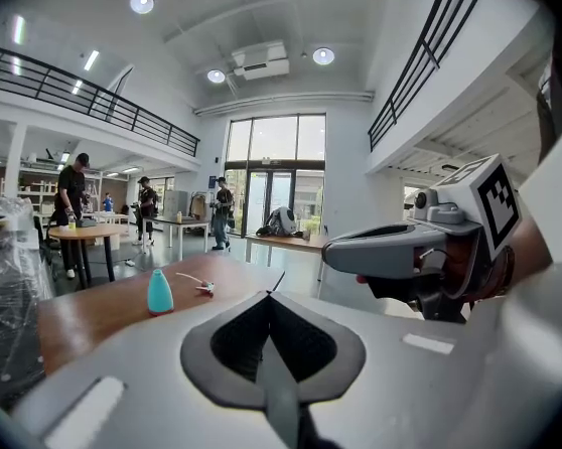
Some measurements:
1. Checking: how far is pixel x=382, y=207 from pixel x=165, y=193? Answer in cm.
715 centimeters or so.
2. Checking: how far is pixel x=356, y=251 from pixel x=269, y=201? Answer in cm.
467 centimeters or so.
3. Checking: how far is pixel x=143, y=109 from pixel x=136, y=138? Answer in cm.
92 centimeters or so.
4. When you look at this picture and think about how far things are from the camera, which would you say is nearer, pixel x=136, y=138 or pixel x=269, y=201?
Pixel x=136, y=138 is closer.
